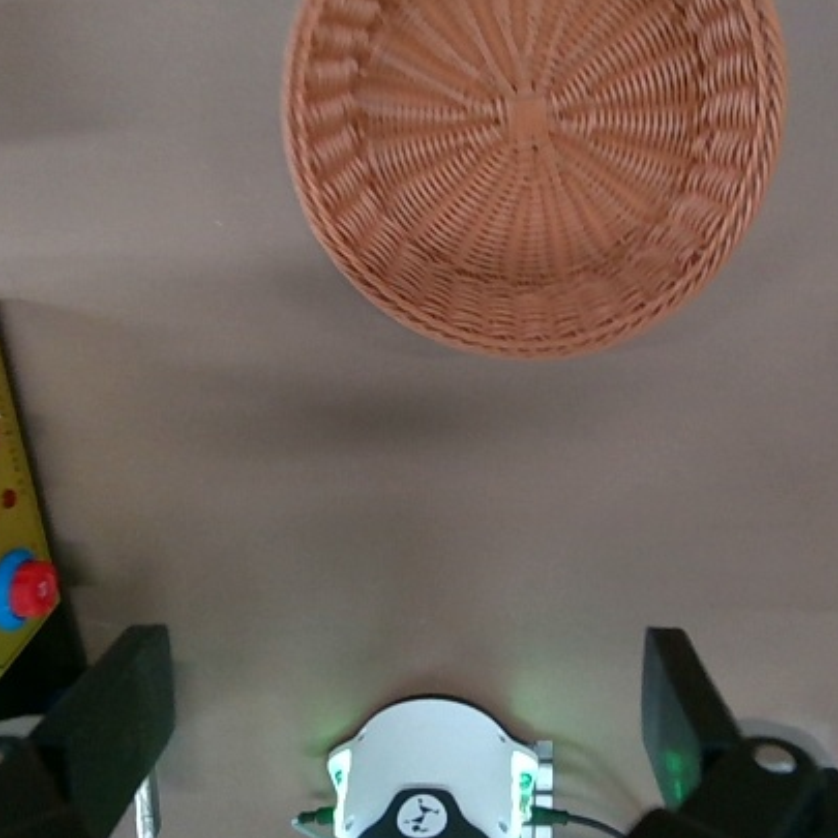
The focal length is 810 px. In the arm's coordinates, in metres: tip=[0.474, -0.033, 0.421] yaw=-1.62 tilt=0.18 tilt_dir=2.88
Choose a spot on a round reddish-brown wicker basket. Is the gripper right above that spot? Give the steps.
Round reddish-brown wicker basket: at (534, 87)
Spot straight below the gripper: (472, 261)
Gap right in the picture ≈ 0.040 m
Gap up in the picture ≈ 0.111 m
Picture right, in the arm's axes = (cos(yaw), sin(yaw)) = (cos(-1.62), sin(-1.62)) = (-0.049, -0.999)
Picture up, in the arm's axes = (-sin(yaw), cos(yaw)) = (0.999, -0.049)
Move = gap right × picture right + gap up × picture up = 0.040 × (-0.049, -0.999) + 0.111 × (0.999, -0.049) = (0.109, -0.045) m
Goal = tip + move = (0.474, -0.033) + (0.109, -0.045) = (0.583, -0.078) m
Distance to move = √(0.109² + (-0.045)²) = 0.118 m
Lined up (within 0.02 m)? 0.118 ≥ 0.02, so no
